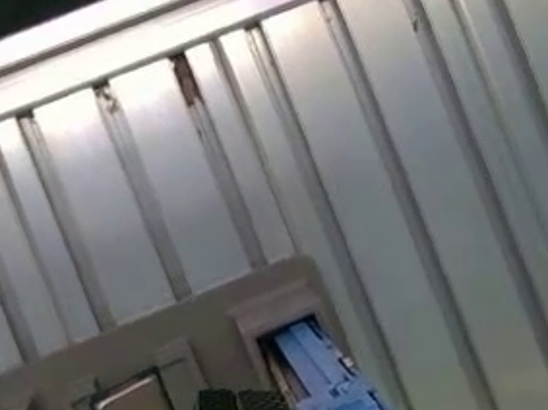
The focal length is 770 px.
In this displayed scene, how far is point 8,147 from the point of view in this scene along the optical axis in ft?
1.188

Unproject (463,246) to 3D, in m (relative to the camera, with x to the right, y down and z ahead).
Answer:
(0.093, 0.020, 0.399)

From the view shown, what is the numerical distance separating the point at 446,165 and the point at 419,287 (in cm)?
6.2

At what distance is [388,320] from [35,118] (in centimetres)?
20.0

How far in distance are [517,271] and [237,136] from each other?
0.157m

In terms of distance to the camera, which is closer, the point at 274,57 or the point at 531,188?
the point at 274,57

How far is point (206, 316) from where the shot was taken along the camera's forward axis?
0.373 m

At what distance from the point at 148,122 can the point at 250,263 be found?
0.086 meters

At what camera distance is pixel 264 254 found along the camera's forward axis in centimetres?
38.3

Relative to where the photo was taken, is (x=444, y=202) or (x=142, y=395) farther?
(x=444, y=202)

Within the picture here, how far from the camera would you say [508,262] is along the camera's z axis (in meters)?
0.405

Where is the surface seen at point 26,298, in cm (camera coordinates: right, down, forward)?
(-12.0, 4.6, 36.8)

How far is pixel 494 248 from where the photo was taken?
0.402m

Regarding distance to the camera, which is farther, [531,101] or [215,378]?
[531,101]

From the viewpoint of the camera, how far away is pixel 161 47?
370 mm

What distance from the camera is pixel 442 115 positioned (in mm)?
394

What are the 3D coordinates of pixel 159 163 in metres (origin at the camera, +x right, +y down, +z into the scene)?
(-0.056, -0.021, 0.374)

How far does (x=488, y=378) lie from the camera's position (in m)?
0.405

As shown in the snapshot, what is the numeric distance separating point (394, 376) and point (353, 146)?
0.381 ft

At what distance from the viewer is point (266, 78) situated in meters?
0.383

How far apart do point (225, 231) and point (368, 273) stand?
7.4cm
